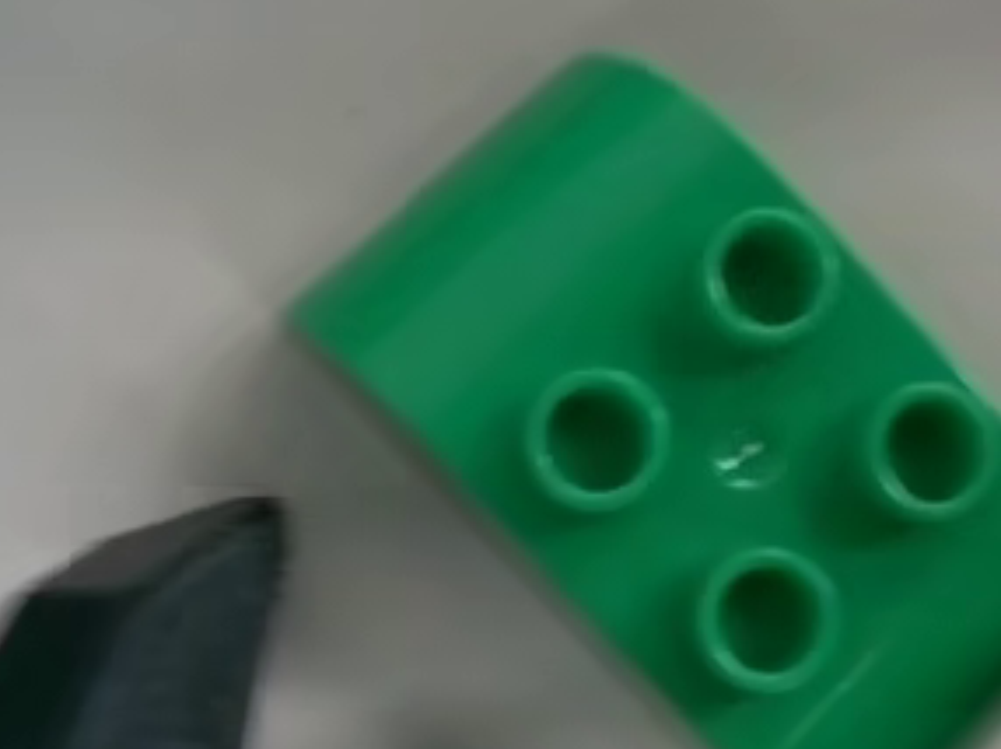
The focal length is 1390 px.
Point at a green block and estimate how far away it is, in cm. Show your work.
Location: (719, 449)
Edge pixels: (455, 166), (991, 719)
Size in the image = √((991 − 455)² + (719 − 166)²) = 770 px
True size ≈ 5.7 cm
Depth = focal length × true size ÷ size in the image = 1390 × 5.7 ÷ 770 = 10.3 cm
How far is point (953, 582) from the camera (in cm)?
10.0
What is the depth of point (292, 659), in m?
0.109
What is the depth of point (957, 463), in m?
0.101
